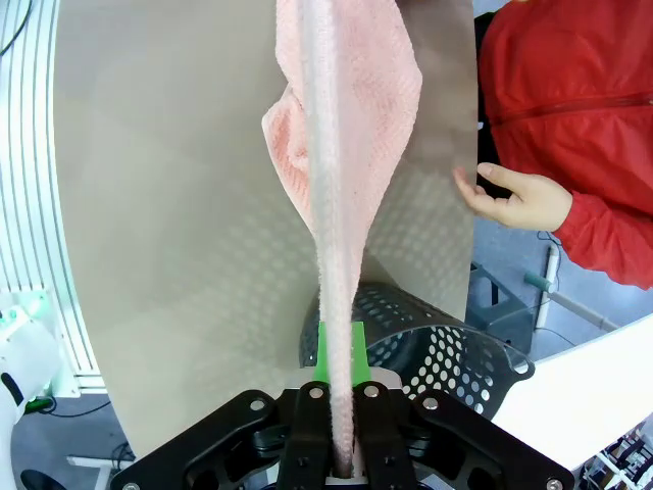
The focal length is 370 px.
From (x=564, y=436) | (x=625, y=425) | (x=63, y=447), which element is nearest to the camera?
(x=564, y=436)

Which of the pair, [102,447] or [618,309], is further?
[618,309]

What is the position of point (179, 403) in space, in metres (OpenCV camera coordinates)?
(-0.236, 0.240, 0.518)

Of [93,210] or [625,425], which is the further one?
[625,425]

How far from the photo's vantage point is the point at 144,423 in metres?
0.51

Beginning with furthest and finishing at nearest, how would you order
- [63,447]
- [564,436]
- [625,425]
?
[63,447] > [625,425] > [564,436]

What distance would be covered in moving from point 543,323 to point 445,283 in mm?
1706

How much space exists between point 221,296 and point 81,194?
239 millimetres

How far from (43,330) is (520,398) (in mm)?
1005

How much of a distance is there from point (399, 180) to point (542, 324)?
184.5 cm

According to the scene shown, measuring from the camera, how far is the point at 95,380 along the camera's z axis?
61.5 cm

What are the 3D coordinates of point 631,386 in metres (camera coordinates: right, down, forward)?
(1.026, 0.455, 0.883)

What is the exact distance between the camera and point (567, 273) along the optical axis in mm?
1819

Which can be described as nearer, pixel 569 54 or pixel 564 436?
pixel 569 54

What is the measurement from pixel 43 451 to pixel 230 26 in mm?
2321

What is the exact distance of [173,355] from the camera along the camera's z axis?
494mm

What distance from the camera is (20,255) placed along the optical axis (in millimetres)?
518

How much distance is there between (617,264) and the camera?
0.36m

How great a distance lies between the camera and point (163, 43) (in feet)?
1.24

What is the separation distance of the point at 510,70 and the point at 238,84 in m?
0.37

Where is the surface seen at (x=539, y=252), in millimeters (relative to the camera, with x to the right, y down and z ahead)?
(1131, 4, 1757)

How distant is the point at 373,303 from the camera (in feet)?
1.41

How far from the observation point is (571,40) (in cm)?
31.3
